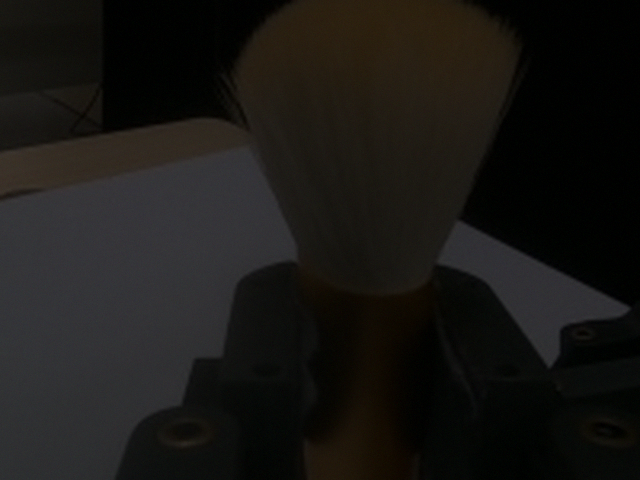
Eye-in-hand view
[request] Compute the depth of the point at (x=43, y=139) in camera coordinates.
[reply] about 1885 mm
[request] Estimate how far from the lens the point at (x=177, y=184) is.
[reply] about 503 mm
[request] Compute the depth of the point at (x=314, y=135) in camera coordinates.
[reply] about 81 mm
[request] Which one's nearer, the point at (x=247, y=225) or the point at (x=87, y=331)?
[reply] the point at (x=87, y=331)
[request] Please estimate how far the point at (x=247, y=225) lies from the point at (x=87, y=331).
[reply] about 156 mm
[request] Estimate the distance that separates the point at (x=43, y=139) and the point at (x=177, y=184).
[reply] about 1547 mm
